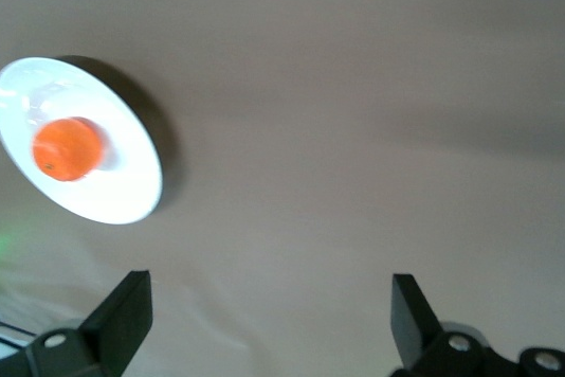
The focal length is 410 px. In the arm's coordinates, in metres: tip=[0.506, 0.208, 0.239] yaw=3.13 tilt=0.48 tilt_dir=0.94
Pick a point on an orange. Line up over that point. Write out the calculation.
Orange: pixel (68, 147)
Spot straight below the gripper: (365, 76)
Gap right in the image ≈ -0.317 m
Gap up in the image ≈ -0.099 m
Image right, in the arm's axes = (cos(yaw), sin(yaw)) = (cos(3.13), sin(3.13)) = (-1.000, 0.012)
Image up, in the arm's axes = (-sin(yaw), cos(yaw)) = (-0.012, -1.000)
Move = gap right * image right + gap up * image up = -0.317 * (-1.000, 0.012) + (-0.099) * (-0.012, -1.000) = (0.318, 0.095) m
Target = tip + move = (0.506, 0.208) + (0.318, 0.095) = (0.824, 0.303) m
Length of the move = sqrt(0.318^2 + 0.095^2) = 0.332 m
Lined up before the move (within 0.02 m)? 0.332 >= 0.02, so no
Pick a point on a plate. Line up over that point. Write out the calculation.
Plate: pixel (37, 92)
Spot straight below the gripper: (365, 76)
Gap right in the image ≈ -0.370 m
Gap up in the image ≈ -0.050 m
Image right, in the arm's axes = (cos(yaw), sin(yaw)) = (cos(3.13), sin(3.13)) = (-1.000, 0.012)
Image up, in the arm's axes = (-sin(yaw), cos(yaw)) = (-0.012, -1.000)
Move = gap right * image right + gap up * image up = -0.370 * (-1.000, 0.012) + (-0.050) * (-0.012, -1.000) = (0.371, 0.046) m
Target = tip + move = (0.506, 0.208) + (0.371, 0.046) = (0.877, 0.254) m
Length of the move = sqrt(0.371^2 + 0.046^2) = 0.374 m
Lined up before the move (within 0.02 m)? 0.374 >= 0.02, so no
